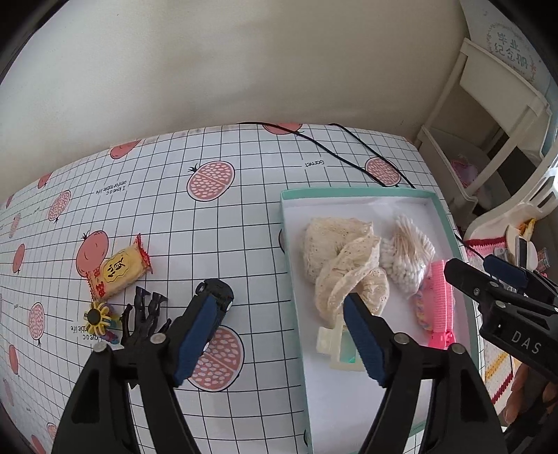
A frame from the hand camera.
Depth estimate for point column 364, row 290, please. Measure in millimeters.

Roughly 192 mm.

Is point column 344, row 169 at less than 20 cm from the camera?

no

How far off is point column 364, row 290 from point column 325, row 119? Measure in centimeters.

The distance is about 37.3 cm.

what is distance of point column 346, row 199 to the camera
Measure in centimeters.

The depth is 24.6 cm.

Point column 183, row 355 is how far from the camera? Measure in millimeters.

Point column 183, row 355 sits about 66 mm away.

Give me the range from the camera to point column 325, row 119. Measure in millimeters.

About 402 mm from the camera.

